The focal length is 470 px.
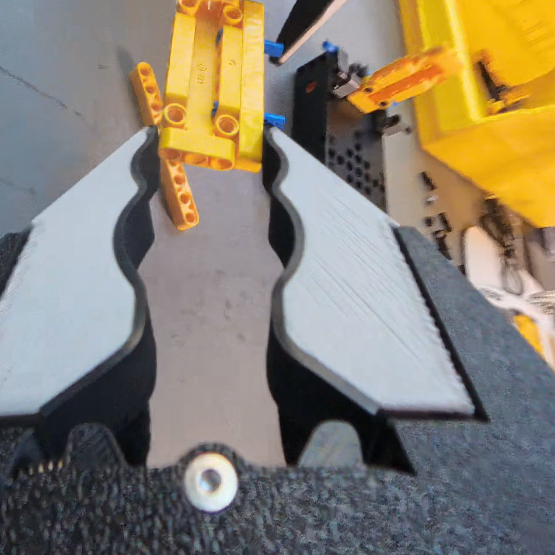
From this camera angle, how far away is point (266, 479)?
58 millimetres

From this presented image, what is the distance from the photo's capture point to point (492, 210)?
1.502 feet

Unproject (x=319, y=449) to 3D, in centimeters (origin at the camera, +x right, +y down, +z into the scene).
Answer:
(0.4, 2.0, 6.5)

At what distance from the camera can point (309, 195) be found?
10.5 centimetres

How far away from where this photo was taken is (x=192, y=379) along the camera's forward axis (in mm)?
186

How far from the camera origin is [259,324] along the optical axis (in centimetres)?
21.8

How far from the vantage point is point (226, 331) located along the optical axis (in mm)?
202

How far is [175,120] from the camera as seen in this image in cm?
13.4

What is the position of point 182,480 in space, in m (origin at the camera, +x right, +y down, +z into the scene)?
(-0.011, 0.021, 0.057)

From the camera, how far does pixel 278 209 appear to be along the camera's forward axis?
105mm

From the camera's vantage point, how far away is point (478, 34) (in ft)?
1.672
